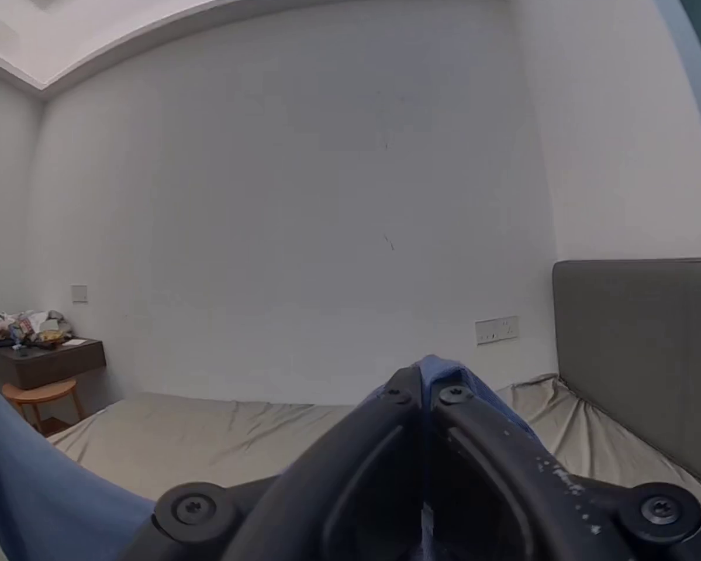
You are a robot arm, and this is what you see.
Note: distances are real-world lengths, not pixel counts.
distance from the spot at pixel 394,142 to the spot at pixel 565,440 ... 1222 millimetres
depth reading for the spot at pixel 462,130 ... 1199 millimetres
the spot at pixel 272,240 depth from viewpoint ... 1344 millimetres
